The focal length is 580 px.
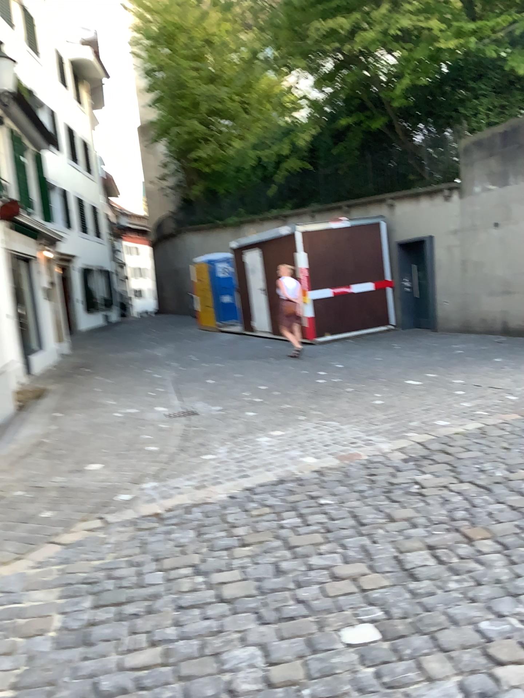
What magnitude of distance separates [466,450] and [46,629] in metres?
3.09

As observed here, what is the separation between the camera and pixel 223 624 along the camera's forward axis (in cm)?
239

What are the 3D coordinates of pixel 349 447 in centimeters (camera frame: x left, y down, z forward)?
(-73, 87, 477)

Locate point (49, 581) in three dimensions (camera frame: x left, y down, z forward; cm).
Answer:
(108, 122, 296)

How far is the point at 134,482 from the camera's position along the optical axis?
4426 mm

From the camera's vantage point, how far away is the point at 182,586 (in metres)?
2.74

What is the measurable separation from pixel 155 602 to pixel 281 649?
70 centimetres

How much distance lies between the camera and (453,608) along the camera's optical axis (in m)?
2.31

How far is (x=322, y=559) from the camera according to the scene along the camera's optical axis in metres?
2.87

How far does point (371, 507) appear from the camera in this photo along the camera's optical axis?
137 inches

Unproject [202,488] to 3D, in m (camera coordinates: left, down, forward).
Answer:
(0.42, 1.06, 4.18)

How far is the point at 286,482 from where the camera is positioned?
4102mm

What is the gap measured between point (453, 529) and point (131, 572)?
1673 mm

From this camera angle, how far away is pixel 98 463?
497cm

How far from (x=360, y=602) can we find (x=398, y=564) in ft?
1.21

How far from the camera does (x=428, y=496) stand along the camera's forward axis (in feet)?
11.6
